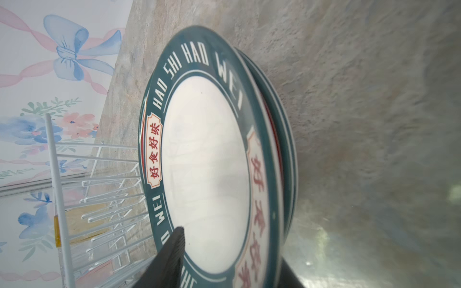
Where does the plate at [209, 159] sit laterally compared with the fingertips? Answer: left by 0.007 m
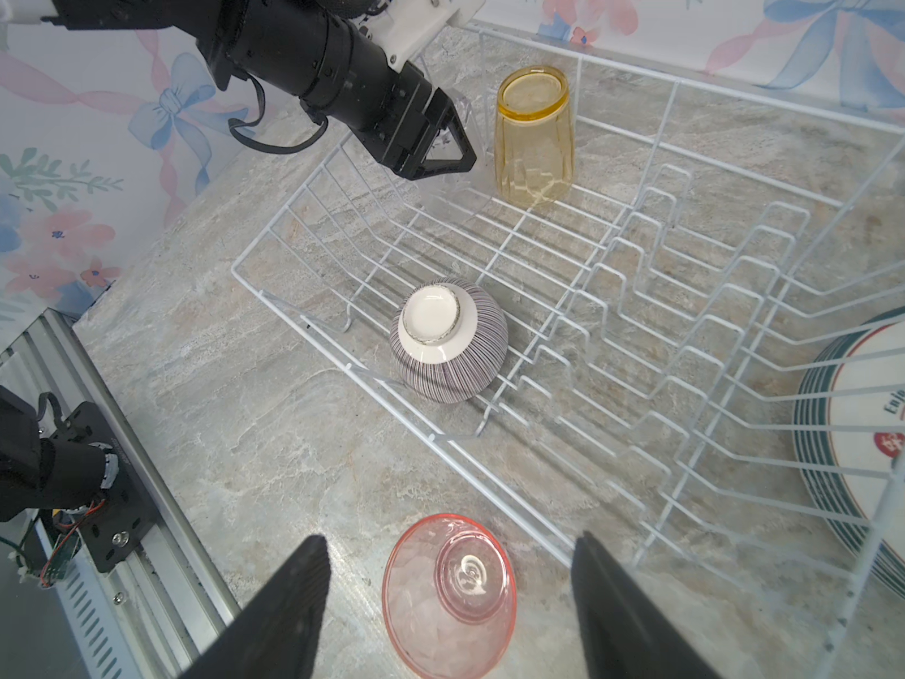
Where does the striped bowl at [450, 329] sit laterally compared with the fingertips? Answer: right by 0.003 m
